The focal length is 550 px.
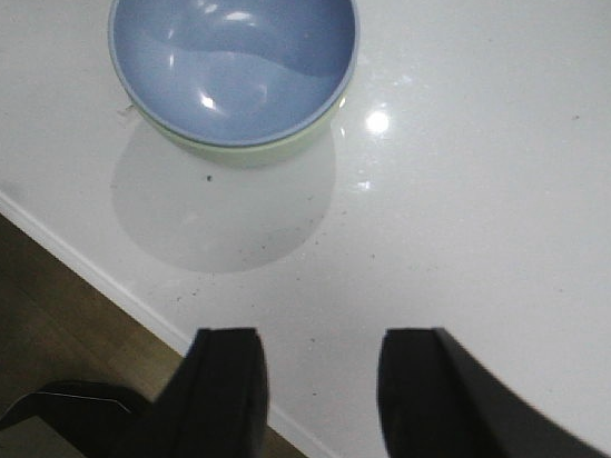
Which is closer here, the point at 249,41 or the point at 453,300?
the point at 453,300

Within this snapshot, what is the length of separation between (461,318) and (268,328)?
0.111 m

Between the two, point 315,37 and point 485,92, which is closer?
point 315,37

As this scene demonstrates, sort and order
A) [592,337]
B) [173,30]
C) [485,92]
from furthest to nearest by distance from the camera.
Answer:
[485,92]
[173,30]
[592,337]

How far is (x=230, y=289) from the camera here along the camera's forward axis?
0.323 m

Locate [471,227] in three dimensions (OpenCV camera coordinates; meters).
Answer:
(0.102, -0.001, 0.338)

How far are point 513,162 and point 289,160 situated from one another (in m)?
0.145

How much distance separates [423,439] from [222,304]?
0.247m

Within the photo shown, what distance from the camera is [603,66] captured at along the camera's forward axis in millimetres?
383

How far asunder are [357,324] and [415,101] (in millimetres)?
159

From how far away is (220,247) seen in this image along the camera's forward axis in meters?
0.332

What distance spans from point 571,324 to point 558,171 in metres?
0.098

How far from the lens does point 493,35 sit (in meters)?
0.393

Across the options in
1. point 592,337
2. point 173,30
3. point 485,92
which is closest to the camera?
point 592,337

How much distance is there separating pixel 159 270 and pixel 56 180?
9.2cm

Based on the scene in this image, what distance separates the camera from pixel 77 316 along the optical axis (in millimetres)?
1062

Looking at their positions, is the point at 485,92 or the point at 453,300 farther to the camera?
the point at 485,92

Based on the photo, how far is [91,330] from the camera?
105.2 cm

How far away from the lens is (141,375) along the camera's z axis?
1.020 meters

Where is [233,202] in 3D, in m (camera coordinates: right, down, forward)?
(-0.045, -0.016, 0.343)

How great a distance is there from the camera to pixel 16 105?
0.369 m

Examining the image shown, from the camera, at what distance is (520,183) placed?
34.9 centimetres

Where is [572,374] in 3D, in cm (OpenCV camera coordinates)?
(14.8, 8.0, 30.6)
